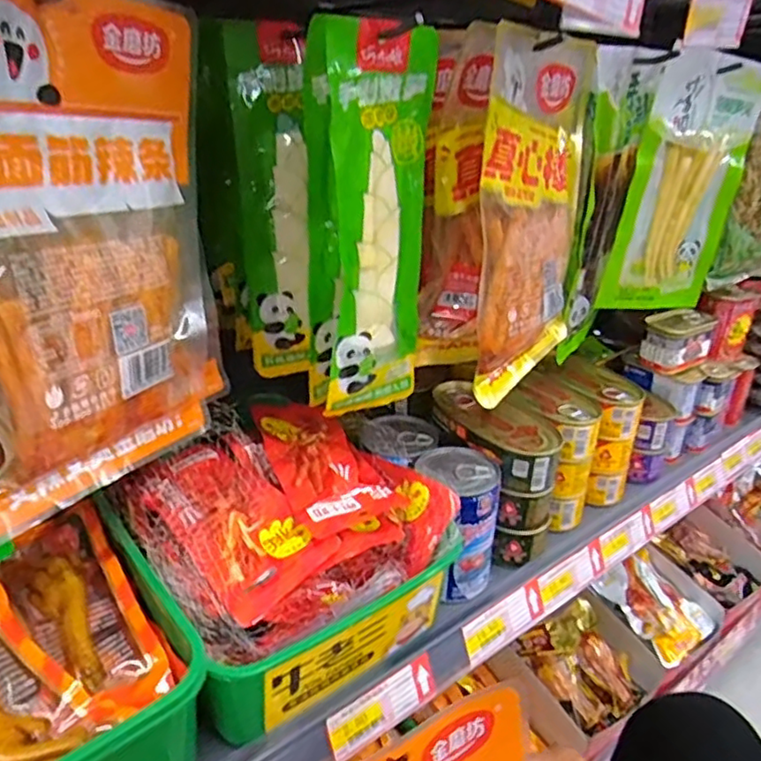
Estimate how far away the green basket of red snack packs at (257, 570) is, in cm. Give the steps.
Opposite edges: (204, 650), (453, 492)
Physical span ≈ 22.5 cm
Span in the image = √((453 − 204)² + (650 − 492)²) = 295 px
Focal length ≈ 620 px
Depth = focal length × physical span ÷ span in the image = 620 × 22.5 ÷ 295 = 47.3 cm
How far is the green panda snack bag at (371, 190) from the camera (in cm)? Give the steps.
Opposite edges: (373, 17), (345, 414)
Physical span ≈ 27.7 cm
Span in the image = √((373 − 345)² + (414 − 17)²) = 398 px
Depth = focal length × physical span ÷ span in the image = 620 × 27.7 ÷ 398 = 43.2 cm
